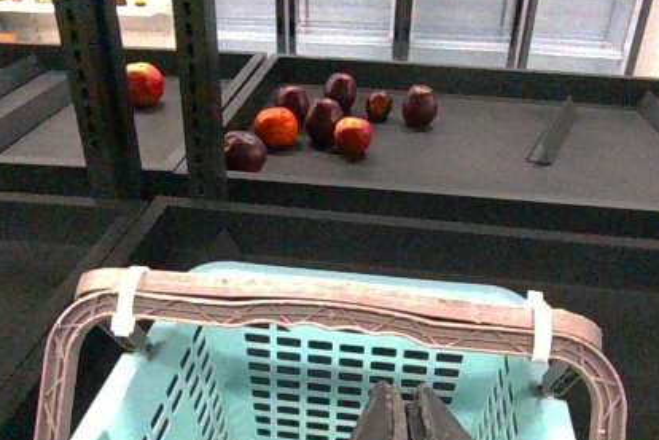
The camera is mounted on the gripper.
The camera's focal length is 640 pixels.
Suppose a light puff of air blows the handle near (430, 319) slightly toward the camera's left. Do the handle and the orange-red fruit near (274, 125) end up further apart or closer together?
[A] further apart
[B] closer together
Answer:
[B] closer together
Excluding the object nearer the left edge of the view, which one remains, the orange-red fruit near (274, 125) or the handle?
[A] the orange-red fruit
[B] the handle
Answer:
[B] the handle
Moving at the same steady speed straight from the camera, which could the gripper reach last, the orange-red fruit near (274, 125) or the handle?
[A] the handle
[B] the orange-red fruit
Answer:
[B] the orange-red fruit
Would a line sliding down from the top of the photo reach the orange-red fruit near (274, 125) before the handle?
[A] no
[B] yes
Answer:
[B] yes
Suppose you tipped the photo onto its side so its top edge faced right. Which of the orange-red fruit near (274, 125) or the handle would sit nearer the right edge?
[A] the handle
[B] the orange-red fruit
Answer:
[B] the orange-red fruit
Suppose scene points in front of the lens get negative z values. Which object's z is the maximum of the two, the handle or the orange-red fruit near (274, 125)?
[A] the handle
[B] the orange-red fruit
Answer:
[A] the handle
